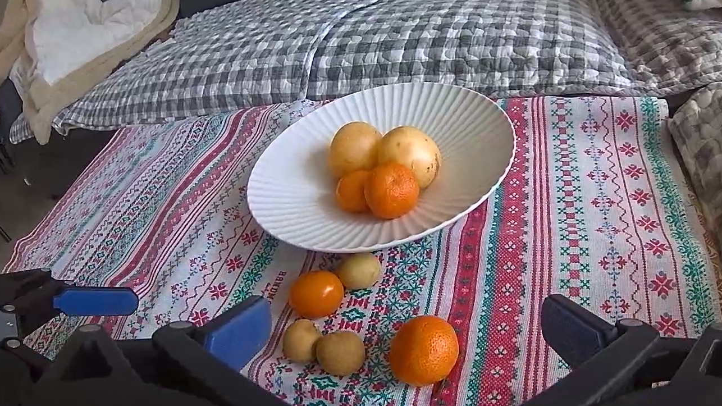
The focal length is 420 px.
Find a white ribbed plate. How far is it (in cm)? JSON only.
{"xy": [292, 186], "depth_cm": 33.3}
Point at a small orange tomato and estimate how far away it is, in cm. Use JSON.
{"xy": [317, 292], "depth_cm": 24.9}
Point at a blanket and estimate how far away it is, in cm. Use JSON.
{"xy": [61, 69], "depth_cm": 81.2}
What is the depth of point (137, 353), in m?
0.074
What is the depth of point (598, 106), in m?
0.327
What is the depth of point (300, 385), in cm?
21.8
